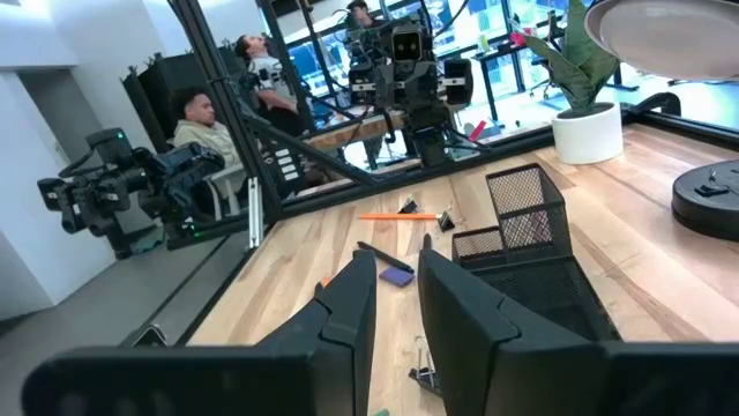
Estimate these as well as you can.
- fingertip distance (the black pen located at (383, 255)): 39.7 cm
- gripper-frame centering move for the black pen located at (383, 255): right 1.1 cm; down 18.1 cm
